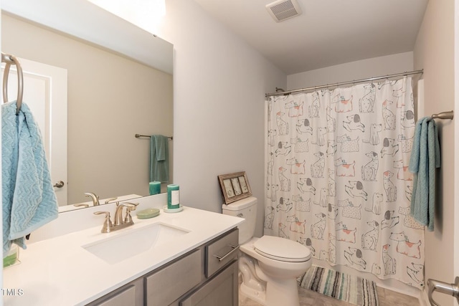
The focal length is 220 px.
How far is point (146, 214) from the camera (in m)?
1.27
